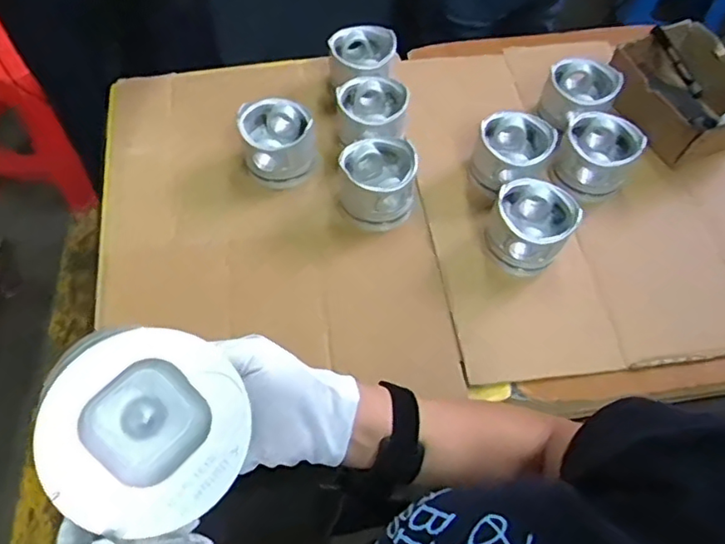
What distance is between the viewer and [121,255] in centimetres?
77.2

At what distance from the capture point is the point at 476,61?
1007 mm

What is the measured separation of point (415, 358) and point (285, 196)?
0.956 feet

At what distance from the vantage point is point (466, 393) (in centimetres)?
71.7

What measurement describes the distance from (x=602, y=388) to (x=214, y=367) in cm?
56.5

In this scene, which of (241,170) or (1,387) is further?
(1,387)

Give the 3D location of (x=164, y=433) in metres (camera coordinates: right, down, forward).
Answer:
(-0.107, 0.087, 0.324)

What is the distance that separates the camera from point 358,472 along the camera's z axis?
0.43 meters

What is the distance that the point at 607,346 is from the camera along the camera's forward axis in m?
0.77

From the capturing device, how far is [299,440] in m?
0.39

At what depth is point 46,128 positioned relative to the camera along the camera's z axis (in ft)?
5.11

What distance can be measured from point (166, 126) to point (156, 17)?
0.27 metres

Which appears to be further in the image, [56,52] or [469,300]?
[56,52]

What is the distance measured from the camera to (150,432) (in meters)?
0.32

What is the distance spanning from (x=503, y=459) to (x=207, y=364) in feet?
0.79

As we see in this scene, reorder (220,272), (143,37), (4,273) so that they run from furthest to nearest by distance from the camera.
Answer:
(4,273) > (143,37) > (220,272)

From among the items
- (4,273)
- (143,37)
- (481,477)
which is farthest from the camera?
(4,273)

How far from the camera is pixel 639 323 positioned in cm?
107.9

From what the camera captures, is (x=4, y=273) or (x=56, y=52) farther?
(x=4, y=273)

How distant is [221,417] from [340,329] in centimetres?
42.6

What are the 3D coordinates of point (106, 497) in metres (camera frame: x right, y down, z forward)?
(-0.124, 0.109, 0.290)

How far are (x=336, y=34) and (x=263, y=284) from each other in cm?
43.1

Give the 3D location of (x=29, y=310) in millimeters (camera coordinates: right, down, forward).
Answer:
(-886, 103, 1590)
